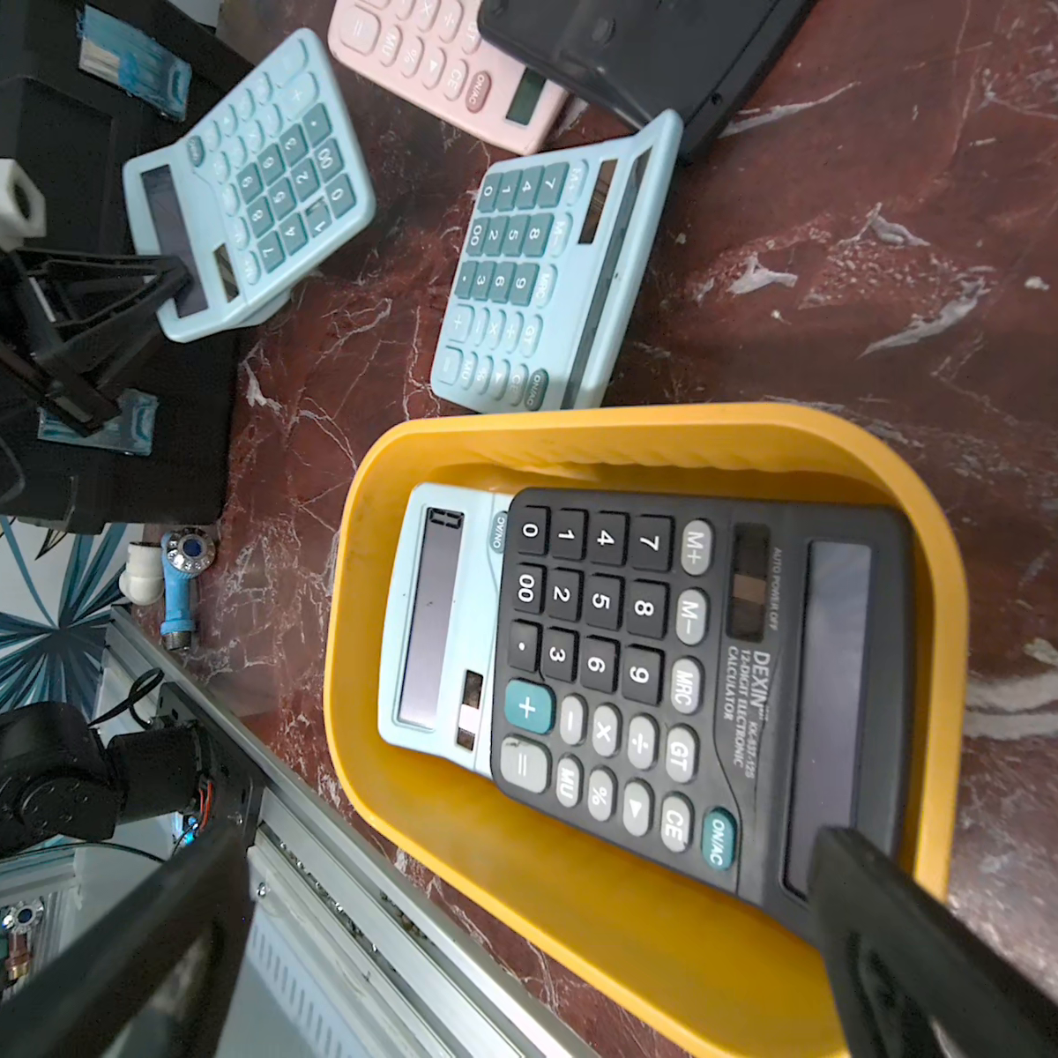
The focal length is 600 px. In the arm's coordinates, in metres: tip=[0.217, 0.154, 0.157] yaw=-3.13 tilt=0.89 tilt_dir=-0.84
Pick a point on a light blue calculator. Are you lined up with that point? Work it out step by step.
Light blue calculator: pixel (252, 196)
Going straight down, the gripper lands at: (767, 748)
Gap right in the picture ~ -0.253 m
Gap up in the picture ~ 0.261 m
Picture right, in the arm's axes = (cos(yaw), sin(yaw)) = (cos(-3.13), sin(-3.13)) = (-1.000, -0.012)
Picture up, in the arm's axes = (-sin(yaw), cos(yaw)) = (0.012, -1.000)
Move = gap right * picture right + gap up * picture up = -0.253 * (-1.000, -0.012) + 0.261 * (0.012, -1.000) = (0.256, -0.258) m
New position = tip + move = (0.217, 0.154) + (0.256, -0.258) = (0.473, -0.104) m
Distance to move = sqrt(0.256**2 + (-0.258)**2) = 0.363 m
Lined up (within 0.02 m)? 0.363 >= 0.02, so no
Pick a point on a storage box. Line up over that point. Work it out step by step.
Storage box: pixel (688, 957)
Going straight down, the gripper lands at: (767, 748)
Gap right in the picture ~ -0.023 m
Gap up in the picture ~ -0.057 m
Picture right, in the arm's axes = (cos(yaw), sin(yaw)) = (cos(-3.13), sin(-3.13)) = (-1.000, -0.012)
Picture up, in the arm's axes = (-sin(yaw), cos(yaw)) = (0.012, -1.000)
Move = gap right * picture right + gap up * picture up = -0.023 * (-1.000, -0.012) + (-0.057) * (0.012, -1.000) = (0.022, 0.057) m
New position = tip + move = (0.217, 0.154) + (0.022, 0.057) = (0.239, 0.211) m
Distance to move = sqrt(0.022**2 + 0.057**2) = 0.061 m
Lined up already (within 0.02 m)? 0.061 >= 0.02, so no
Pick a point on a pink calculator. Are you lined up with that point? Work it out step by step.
Pink calculator: pixel (411, 46)
Going straight down, the gripper lands at: (767, 748)
Gap right in the picture ~ -0.157 m
Gap up in the picture ~ 0.319 m
Picture right, in the arm's axes = (cos(yaw), sin(yaw)) = (cos(-3.13), sin(-3.13)) = (-1.000, -0.012)
Picture up, in the arm's axes = (-sin(yaw), cos(yaw)) = (0.012, -1.000)
Move = gap right * picture right + gap up * picture up = -0.157 * (-1.000, -0.012) + 0.319 * (0.012, -1.000) = (0.161, -0.317) m
New position = tip + move = (0.217, 0.154) + (0.161, -0.317) = (0.378, -0.163) m
Distance to move = sqrt(0.161**2 + (-0.317)**2) = 0.356 m
Lined up (within 0.02 m)? 0.356 >= 0.02, so no
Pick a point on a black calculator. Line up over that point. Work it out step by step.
Black calculator: pixel (705, 685)
Going straight down, the gripper lands at: (767, 748)
Gap right in the picture ~ -0.018 m
Gap up in the picture ~ 0.017 m
Picture right, in the arm's axes = (cos(yaw), sin(yaw)) = (cos(-3.13), sin(-3.13)) = (-1.000, -0.012)
Picture up, in the arm's axes = (-sin(yaw), cos(yaw)) = (0.012, -1.000)
Move = gap right * picture right + gap up * picture up = -0.018 * (-1.000, -0.012) + 0.017 * (0.012, -1.000) = (0.018, -0.017) m
New position = tip + move = (0.217, 0.154) + (0.018, -0.017) = (0.235, 0.137) m
Distance to move = sqrt(0.018**2 + (-0.017)**2) = 0.025 m
Lined up already (within 0.02 m)? 0.025 >= 0.02, so no
